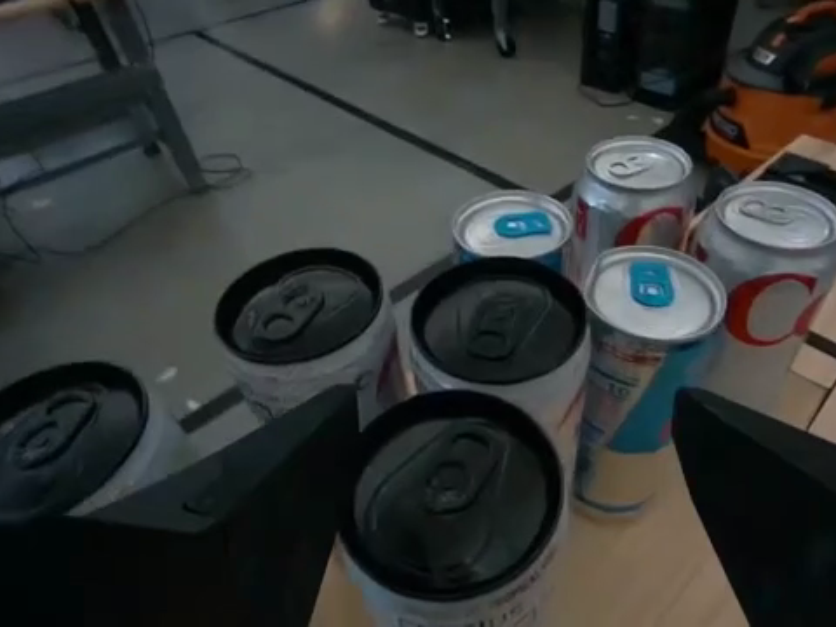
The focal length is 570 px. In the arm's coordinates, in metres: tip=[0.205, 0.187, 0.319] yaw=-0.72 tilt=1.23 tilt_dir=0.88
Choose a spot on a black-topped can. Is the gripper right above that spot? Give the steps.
Black-topped can: at (451, 519)
Where the gripper would land: (530, 502)
Error right in the image ≈ -0.018 m
Error up in the image ≈ -0.004 m
Image right, in the arm's axes = (cos(yaw), sin(yaw)) = (cos(-0.72), sin(-0.72)) = (0.752, -0.659)
Image up, in the arm's axes = (-sin(yaw), cos(yaw)) = (0.659, 0.752)
Move = error right * image right + error up * image up = -0.018 * (0.752, -0.659) + (-0.004) * (0.659, 0.752) = (-0.016, 0.009) m
Target = tip + move = (0.205, 0.187) + (-0.016, 0.009) = (0.189, 0.196) m
Length of the move = sqrt((-0.016)^2 + 0.009^2) = 0.018 m
Lined up (within 0.02 m)? 0.018 < 0.02, so yes
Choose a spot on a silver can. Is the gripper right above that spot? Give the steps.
Silver can: at (765, 241)
Where the gripper would land: (530, 502)
Error right in the image ≈ 0.110 m
Error up in the image ≈ 0.137 m
Image right, in the arm's axes = (cos(yaw), sin(yaw)) = (cos(-0.72), sin(-0.72)) = (0.752, -0.659)
Image up, in the arm's axes = (-sin(yaw), cos(yaw)) = (0.659, 0.752)
Move = error right * image right + error up * image up = 0.110 * (0.752, -0.659) + 0.137 * (0.659, 0.752) = (0.173, 0.031) m
Target = tip + move = (0.205, 0.187) + (0.173, 0.031) = (0.378, 0.218) m
Length of the move = sqrt(0.173^2 + 0.031^2) = 0.176 m
Lined up (within 0.02 m)? 0.176 >= 0.02, so no
